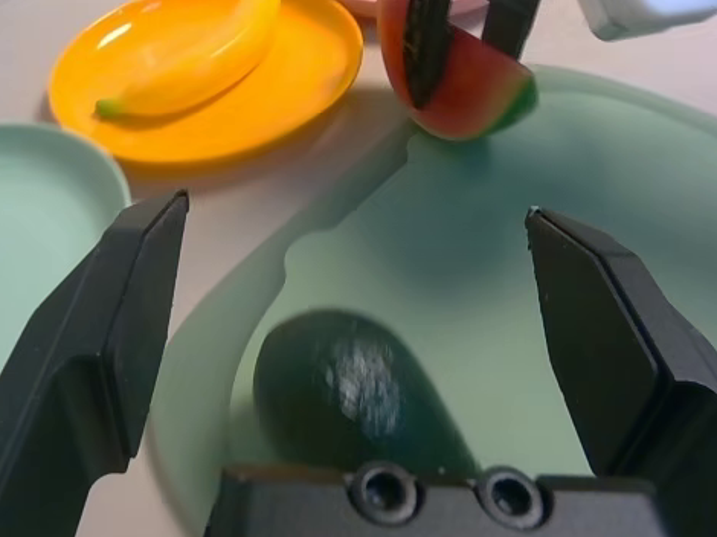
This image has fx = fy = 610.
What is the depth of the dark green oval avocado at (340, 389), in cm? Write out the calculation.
Real size ≈ 5.8 cm
Edge pixels: (253, 384), (439, 396)
Size in pixels = √((439 - 253)² + (396 - 384)²) = 186 px
Distance from the camera = focal length · real size / size in pixels = 610 · 5.8 / 186 = 19.0 cm
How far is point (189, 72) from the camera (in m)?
0.376
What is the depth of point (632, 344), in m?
0.085
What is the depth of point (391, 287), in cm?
28.0
